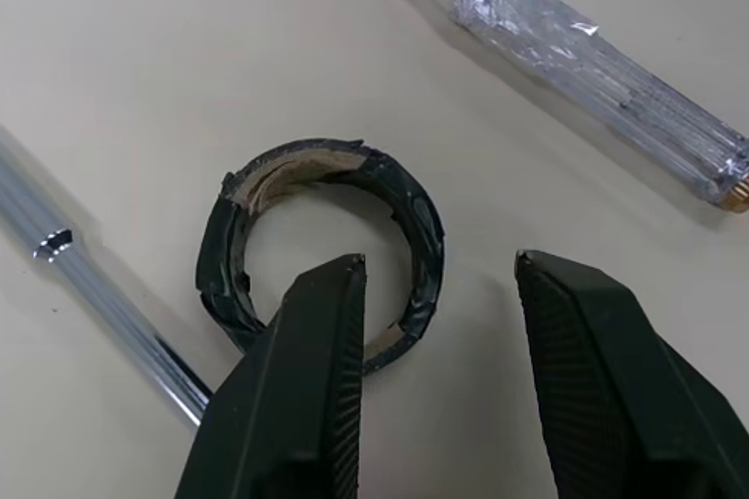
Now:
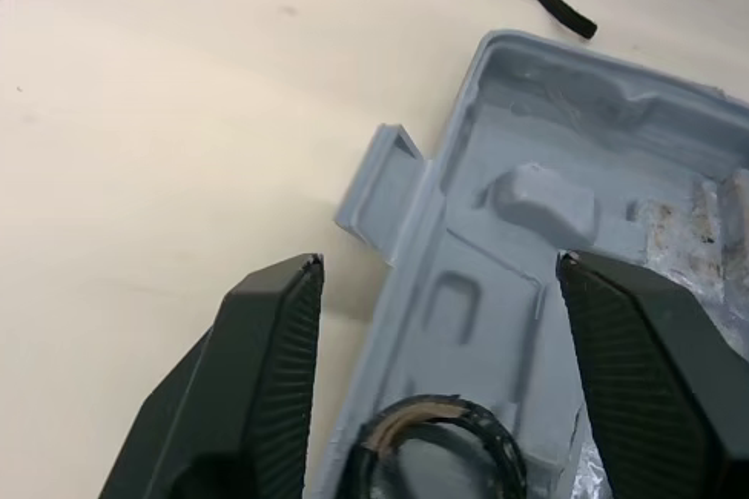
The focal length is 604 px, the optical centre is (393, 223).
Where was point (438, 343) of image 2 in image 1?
out of view
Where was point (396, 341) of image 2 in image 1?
out of view
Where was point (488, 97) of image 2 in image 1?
out of view
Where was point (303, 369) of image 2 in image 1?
on the gripper
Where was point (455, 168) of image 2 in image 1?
out of view
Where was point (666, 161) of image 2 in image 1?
out of view
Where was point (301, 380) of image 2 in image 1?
on the gripper
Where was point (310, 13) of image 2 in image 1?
out of view
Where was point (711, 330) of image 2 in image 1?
on the gripper
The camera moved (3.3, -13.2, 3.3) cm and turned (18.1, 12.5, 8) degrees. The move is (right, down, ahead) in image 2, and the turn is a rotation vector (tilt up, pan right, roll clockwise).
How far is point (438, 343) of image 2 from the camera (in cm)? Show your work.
Same point in image 1: out of view, so can't triangulate
Depth ≈ 17.2 cm
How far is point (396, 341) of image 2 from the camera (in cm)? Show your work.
Same point in image 1: out of view, so can't triangulate
Depth ≈ 16.7 cm
